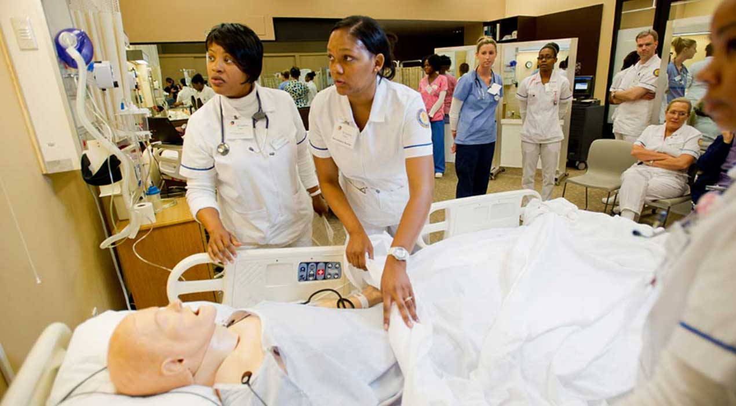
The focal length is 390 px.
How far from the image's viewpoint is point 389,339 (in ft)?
3.92

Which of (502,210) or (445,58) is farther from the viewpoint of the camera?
(445,58)

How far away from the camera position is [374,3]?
6.23 metres

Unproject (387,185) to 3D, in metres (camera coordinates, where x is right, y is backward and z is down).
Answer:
(0.08, -1.60, -0.07)

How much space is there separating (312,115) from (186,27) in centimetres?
479

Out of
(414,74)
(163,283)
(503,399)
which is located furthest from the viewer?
(414,74)

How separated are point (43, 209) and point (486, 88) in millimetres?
3275

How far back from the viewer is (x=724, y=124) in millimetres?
468

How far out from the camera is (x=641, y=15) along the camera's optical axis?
17.0 ft

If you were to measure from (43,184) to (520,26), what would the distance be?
6.70 m

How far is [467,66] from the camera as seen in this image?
5484 millimetres

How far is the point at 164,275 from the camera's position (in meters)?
2.00

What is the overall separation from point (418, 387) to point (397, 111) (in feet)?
2.96

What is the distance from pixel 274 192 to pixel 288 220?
0.53ft

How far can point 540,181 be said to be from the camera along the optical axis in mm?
4863

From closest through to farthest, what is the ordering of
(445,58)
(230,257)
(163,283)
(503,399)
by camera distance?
(503,399), (230,257), (163,283), (445,58)

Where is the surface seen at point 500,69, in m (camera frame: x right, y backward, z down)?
(1.78, -5.23, -1.79)

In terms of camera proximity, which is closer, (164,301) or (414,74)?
(164,301)

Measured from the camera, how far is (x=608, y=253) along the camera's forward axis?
1.60m

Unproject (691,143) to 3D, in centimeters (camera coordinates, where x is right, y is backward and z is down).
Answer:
(249, -301, -46)

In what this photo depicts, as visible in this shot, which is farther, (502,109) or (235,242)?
(502,109)

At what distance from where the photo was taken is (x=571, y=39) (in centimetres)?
451

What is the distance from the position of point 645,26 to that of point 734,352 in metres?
6.30
